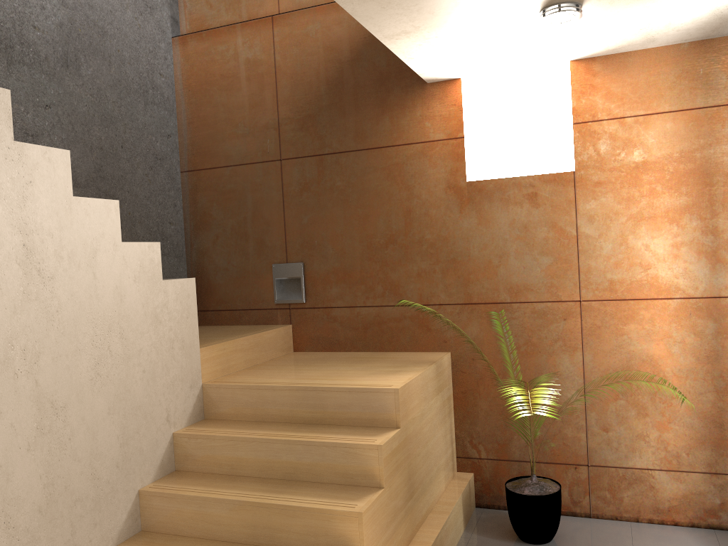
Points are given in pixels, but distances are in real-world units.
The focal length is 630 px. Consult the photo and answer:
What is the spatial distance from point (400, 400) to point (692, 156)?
1.97 meters

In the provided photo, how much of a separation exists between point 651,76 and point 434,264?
1.53 m

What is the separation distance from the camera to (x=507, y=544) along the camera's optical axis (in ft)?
10.7

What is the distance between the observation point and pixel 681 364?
10.9 feet

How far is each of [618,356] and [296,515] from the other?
196 centimetres

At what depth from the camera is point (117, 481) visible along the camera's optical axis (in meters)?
2.63

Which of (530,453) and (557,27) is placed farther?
(530,453)

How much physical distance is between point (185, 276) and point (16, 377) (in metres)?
2.21

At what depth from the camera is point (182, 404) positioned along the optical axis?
3.05 m

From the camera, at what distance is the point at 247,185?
4201 millimetres

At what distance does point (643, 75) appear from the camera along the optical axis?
10.9 feet

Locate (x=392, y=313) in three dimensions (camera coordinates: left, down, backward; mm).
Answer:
(-173, 247, -3875)

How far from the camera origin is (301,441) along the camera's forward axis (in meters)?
2.73

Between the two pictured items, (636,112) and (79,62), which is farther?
(79,62)

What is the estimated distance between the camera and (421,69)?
344 cm

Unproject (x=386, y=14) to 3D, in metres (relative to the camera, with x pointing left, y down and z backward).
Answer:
(-0.09, -1.08, -2.63)

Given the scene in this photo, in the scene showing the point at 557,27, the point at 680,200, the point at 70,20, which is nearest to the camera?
the point at 557,27

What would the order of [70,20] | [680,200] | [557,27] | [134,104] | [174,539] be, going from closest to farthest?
1. [174,539]
2. [557,27]
3. [680,200]
4. [70,20]
5. [134,104]

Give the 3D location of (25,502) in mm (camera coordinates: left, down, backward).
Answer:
(1193, 810, -2221)

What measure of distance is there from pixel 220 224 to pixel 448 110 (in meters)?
1.71

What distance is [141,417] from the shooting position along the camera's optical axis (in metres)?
2.78

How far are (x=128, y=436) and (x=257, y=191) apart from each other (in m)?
1.95

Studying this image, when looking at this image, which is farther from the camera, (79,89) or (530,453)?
(79,89)
